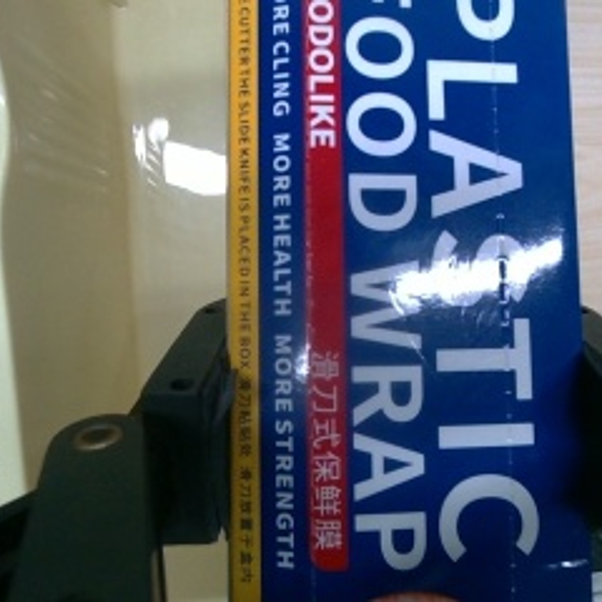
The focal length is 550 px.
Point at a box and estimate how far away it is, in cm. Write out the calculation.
Location: (405, 289)
Edges: (229, 302), (577, 298)
Span in pixels = √((577 - 229)² + (302 - 298)²) = 348 px
True span ≈ 5.5 cm
Depth = focal length · true span / span in pixels = 550 · 5.5 / 348 = 8.7 cm
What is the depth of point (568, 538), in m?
0.083
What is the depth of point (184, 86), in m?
0.315
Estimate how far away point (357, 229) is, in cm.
8.4
